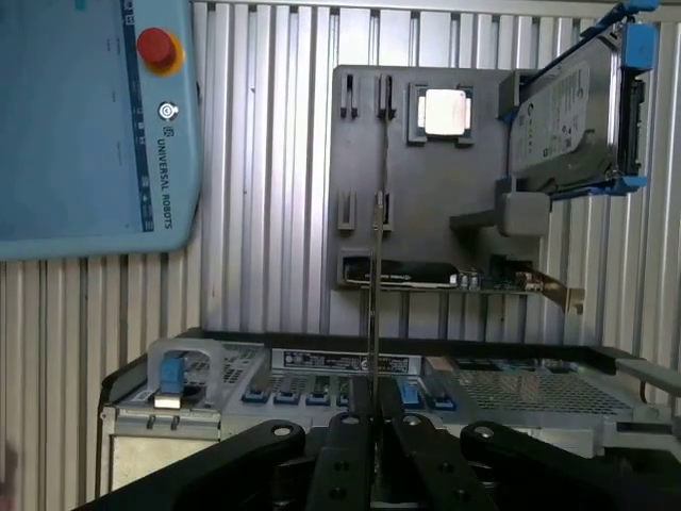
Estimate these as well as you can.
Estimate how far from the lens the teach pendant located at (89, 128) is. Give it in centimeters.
37.3
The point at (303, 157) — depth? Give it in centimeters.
41.1
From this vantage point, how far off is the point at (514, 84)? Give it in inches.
14.5
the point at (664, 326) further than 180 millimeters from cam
Yes
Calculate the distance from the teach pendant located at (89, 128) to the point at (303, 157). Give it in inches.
7.6
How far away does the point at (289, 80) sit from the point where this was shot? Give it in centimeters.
40.9
